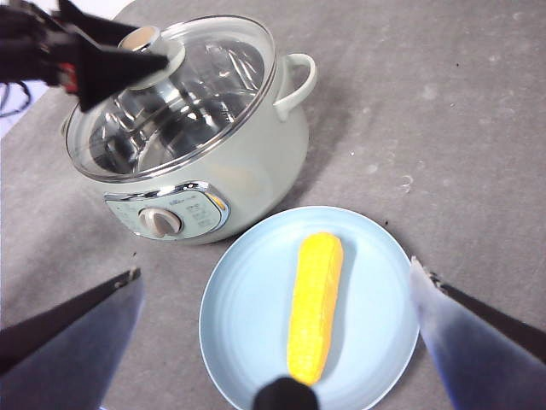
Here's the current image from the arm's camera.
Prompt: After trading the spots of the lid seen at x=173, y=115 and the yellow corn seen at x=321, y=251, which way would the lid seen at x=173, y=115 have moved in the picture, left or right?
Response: Right.

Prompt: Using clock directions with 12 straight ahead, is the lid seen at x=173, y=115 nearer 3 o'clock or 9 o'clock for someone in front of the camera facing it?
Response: 3 o'clock.

